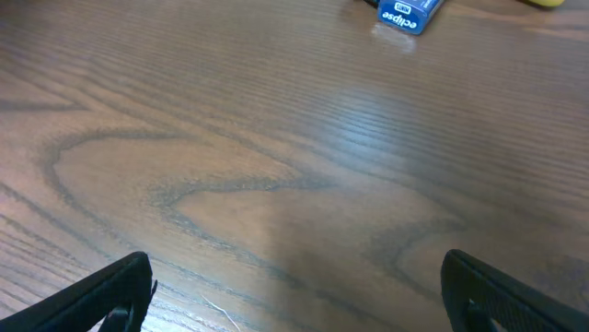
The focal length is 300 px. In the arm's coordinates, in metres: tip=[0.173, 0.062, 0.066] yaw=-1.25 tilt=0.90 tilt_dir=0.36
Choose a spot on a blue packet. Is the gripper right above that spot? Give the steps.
Blue packet: at (406, 14)
Where the gripper would land: (298, 292)
Gap right in the image ~ 0.086 m
Gap up in the image ~ 0.199 m
Image right, in the arm's axes = (cos(yaw), sin(yaw)) = (cos(-1.25), sin(-1.25)) = (0.315, -0.949)
Image up, in the arm's axes = (-sin(yaw), cos(yaw)) = (0.949, 0.315)
Move = gap right * image right + gap up * image up = 0.086 * (0.315, -0.949) + 0.199 * (0.949, 0.315) = (0.216, -0.019) m
Target = tip + move = (0.173, 0.062) + (0.216, -0.019) = (0.389, 0.043) m
Length of the move = sqrt(0.216**2 + (-0.019)**2) = 0.217 m
Lined up (within 0.02 m)? 0.217 >= 0.02, so no
